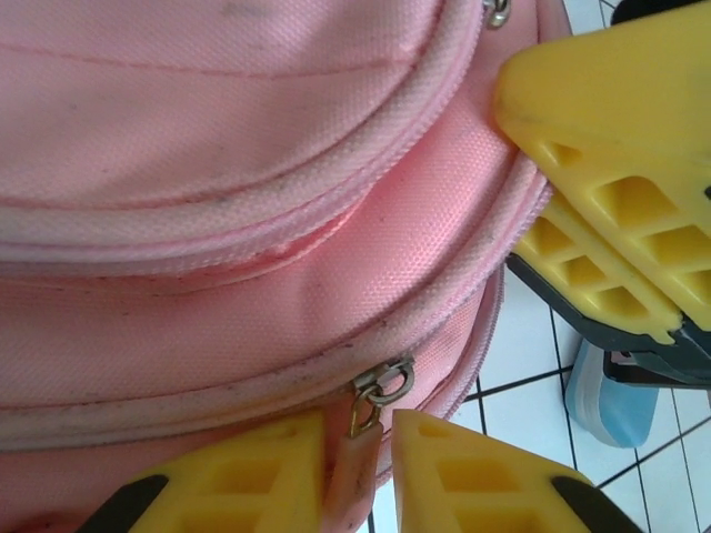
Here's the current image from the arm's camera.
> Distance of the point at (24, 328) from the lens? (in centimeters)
The point at (24, 328) sits about 6.7 cm away.
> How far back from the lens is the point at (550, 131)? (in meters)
The camera is 0.075 m from the point at (550, 131).
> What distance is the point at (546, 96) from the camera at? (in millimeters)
The depth is 76 mm.
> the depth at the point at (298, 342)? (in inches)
Roughly 3.0 in.
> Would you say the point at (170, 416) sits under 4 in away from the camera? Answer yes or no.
Yes.
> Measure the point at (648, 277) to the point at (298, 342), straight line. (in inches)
2.7 in
